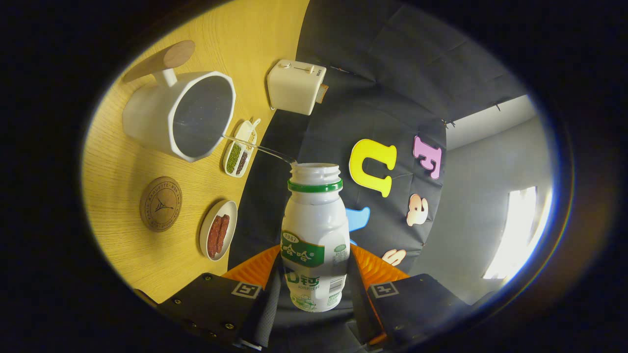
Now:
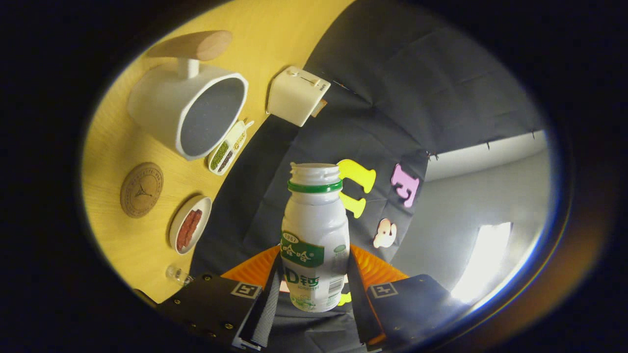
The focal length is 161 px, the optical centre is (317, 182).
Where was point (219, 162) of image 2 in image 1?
[235, 165]
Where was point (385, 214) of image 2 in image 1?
[413, 190]
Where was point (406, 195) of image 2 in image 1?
[431, 166]
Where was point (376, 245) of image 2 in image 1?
[409, 223]
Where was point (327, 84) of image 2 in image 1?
[323, 69]
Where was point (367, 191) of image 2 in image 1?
[391, 168]
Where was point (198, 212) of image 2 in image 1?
[225, 217]
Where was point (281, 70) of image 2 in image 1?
[273, 65]
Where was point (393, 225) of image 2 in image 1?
[424, 200]
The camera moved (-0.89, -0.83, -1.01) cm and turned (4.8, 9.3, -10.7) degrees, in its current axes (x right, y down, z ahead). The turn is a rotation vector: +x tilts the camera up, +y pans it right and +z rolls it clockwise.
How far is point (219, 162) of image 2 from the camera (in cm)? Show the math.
Match in image 1: (235, 165)
Lens distortion: too large to triangulate
Estimated depth ≈ 36.5 cm
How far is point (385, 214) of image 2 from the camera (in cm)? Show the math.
Match in image 1: (413, 190)
Lens distortion: too large to triangulate
Estimated depth ≈ 99.4 cm
